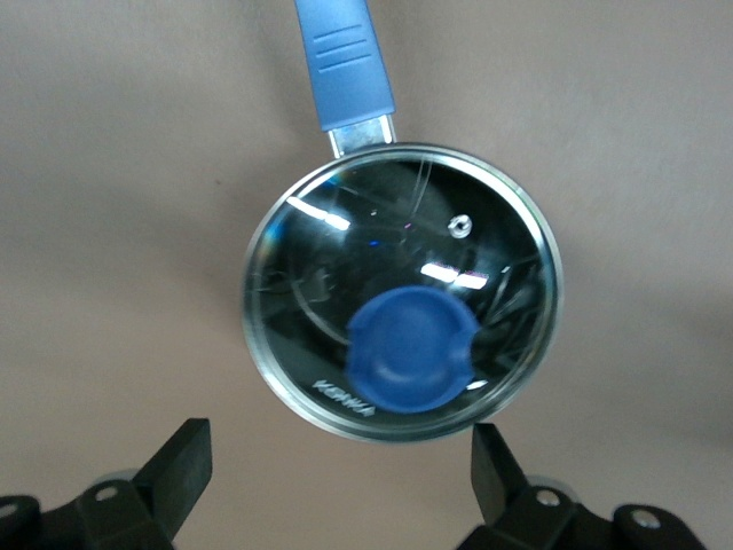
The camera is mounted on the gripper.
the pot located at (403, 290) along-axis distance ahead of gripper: 39mm
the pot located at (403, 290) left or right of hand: right
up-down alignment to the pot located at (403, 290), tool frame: up 54mm
